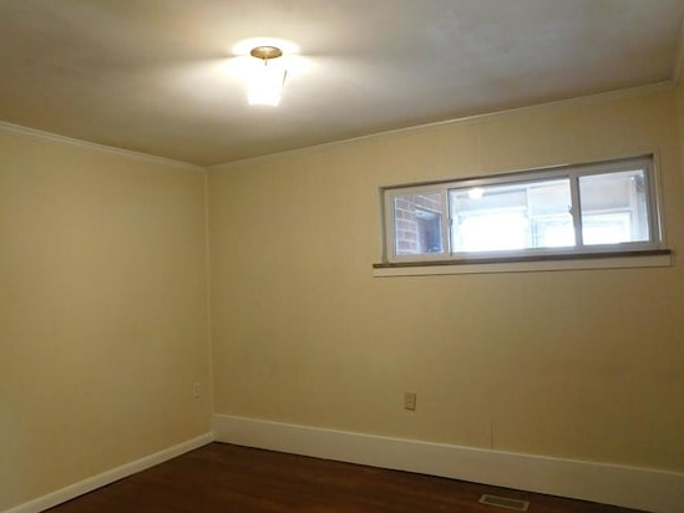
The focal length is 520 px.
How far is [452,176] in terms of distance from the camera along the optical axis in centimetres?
345

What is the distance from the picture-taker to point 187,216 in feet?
14.0

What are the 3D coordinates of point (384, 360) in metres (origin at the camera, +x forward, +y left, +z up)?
(3.66, -0.29, -0.72)

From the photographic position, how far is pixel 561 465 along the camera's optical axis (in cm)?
311

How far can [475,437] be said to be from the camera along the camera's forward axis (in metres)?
3.36

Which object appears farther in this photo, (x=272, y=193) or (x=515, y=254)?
(x=272, y=193)

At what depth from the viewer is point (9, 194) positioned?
9.87 ft

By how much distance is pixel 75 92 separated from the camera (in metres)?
2.58

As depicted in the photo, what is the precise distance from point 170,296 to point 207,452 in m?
1.25

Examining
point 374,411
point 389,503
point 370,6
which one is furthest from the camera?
point 374,411

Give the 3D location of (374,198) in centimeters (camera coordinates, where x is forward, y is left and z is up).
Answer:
(372, -23, 41)

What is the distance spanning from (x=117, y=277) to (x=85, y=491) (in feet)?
4.60

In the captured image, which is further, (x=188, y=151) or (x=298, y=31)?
(x=188, y=151)

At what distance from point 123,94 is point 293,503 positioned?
8.21 ft

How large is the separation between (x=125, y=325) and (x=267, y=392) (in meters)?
1.21

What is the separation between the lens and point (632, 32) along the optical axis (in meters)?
2.22

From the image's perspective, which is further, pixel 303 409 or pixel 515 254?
pixel 303 409

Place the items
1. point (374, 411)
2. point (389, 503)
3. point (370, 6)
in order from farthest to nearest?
point (374, 411), point (389, 503), point (370, 6)

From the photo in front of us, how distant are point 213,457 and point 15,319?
177cm

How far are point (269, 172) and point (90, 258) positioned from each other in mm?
1498

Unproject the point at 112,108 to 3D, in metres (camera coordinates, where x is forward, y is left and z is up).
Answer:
(2.85, 1.29, 0.83)

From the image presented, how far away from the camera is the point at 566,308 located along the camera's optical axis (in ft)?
10.2

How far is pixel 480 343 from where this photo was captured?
335 cm
